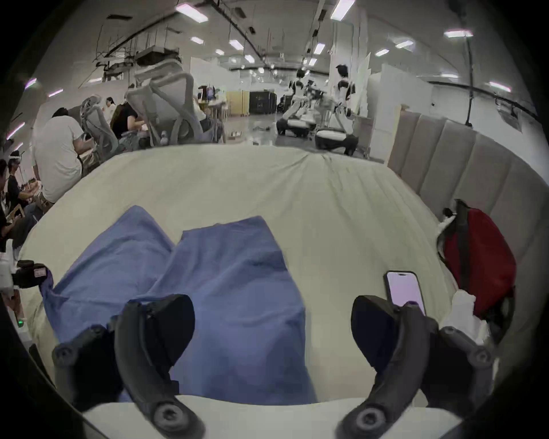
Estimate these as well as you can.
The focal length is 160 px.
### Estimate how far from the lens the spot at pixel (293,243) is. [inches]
11.4 in

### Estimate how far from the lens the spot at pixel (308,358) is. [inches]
5.8 in

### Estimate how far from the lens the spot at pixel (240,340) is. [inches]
5.7 in

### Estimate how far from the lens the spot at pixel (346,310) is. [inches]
7.7 in

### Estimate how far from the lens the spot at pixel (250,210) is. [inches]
14.1 in

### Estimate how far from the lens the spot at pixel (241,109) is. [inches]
208.9 in

